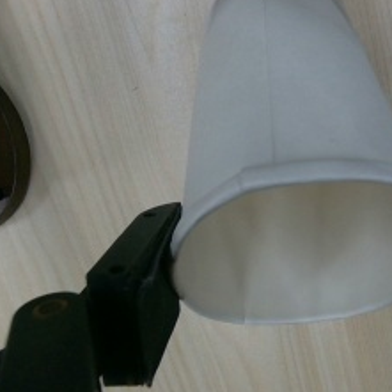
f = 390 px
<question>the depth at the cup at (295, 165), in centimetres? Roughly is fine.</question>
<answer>5 centimetres</answer>
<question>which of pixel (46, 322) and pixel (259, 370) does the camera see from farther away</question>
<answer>pixel (259, 370)</answer>
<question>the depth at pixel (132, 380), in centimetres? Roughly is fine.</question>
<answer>7 centimetres</answer>
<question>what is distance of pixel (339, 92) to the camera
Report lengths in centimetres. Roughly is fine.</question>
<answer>7 centimetres</answer>
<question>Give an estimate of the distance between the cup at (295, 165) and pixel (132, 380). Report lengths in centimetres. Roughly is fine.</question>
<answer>5 centimetres</answer>
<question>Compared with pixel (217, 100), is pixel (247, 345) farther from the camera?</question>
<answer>yes</answer>
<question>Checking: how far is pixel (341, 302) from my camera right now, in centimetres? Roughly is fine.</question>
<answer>8 centimetres</answer>
